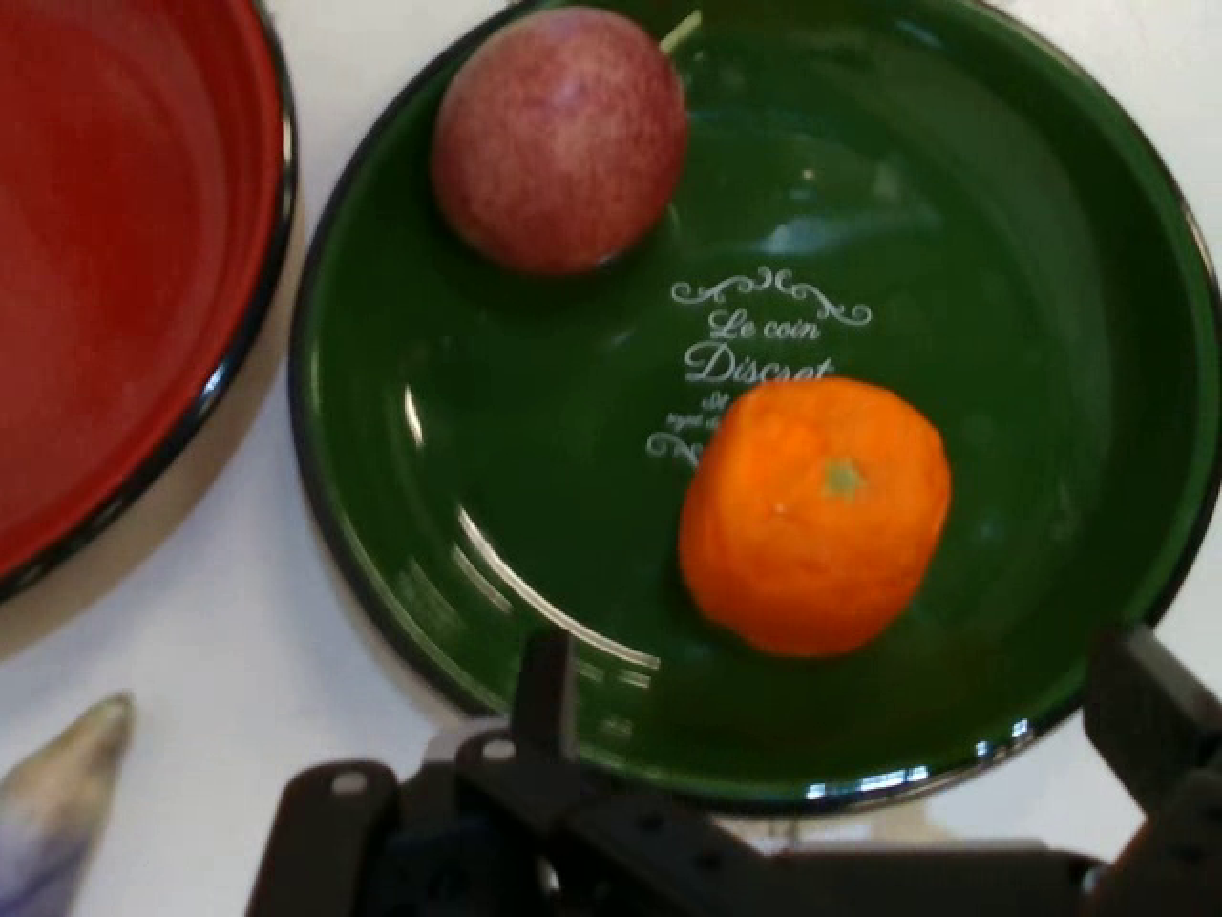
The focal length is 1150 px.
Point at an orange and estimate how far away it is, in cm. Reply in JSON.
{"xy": [814, 512], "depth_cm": 24.4}
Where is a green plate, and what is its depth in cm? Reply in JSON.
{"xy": [480, 476], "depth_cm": 29.9}
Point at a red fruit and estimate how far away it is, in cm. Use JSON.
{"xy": [560, 138], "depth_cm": 26.8}
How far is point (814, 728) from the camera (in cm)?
27.2
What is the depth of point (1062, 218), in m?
0.306
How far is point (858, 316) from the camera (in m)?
0.310
